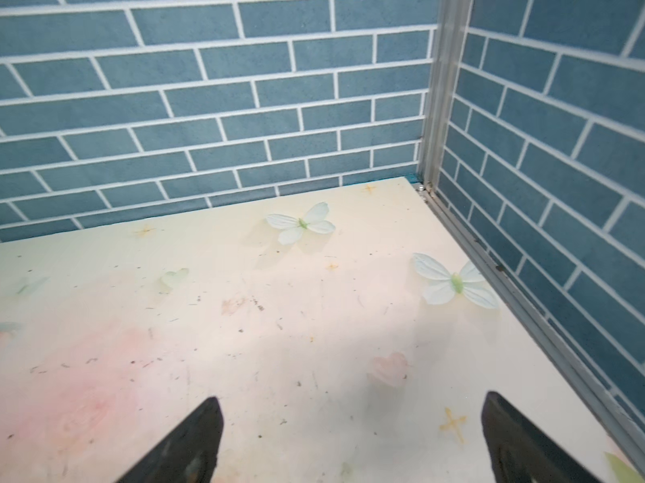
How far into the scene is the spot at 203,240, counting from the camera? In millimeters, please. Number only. 431
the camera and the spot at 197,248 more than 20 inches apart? nope
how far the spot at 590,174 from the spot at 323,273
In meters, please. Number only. 0.303
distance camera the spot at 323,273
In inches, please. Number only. 14.2
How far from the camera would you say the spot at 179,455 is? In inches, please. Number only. 2.9
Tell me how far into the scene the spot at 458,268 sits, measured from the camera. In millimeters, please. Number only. 347
